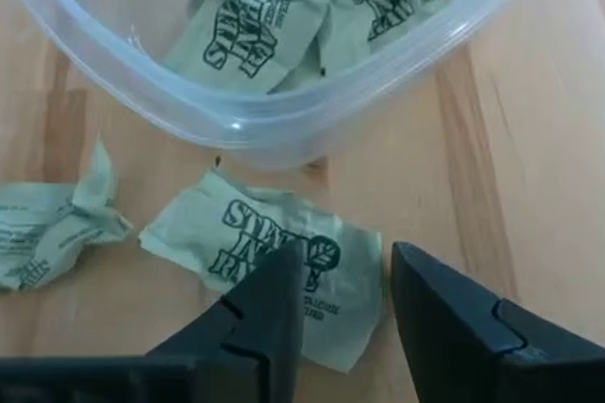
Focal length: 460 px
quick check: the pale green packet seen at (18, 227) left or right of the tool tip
left
